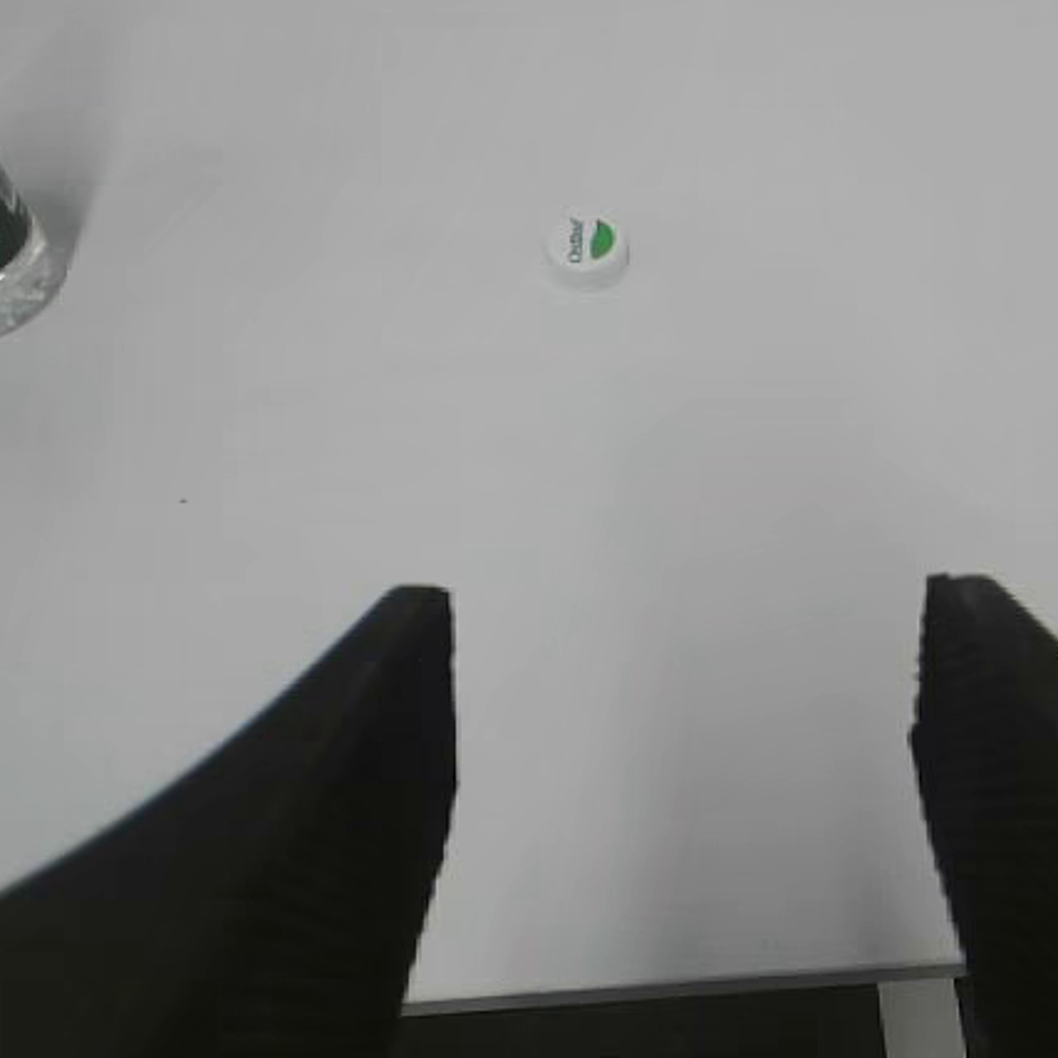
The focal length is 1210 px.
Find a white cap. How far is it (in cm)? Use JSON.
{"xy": [585, 246], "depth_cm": 46.7}
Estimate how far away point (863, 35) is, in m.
0.57
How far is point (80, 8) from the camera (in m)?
0.57
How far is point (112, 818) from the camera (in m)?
0.34
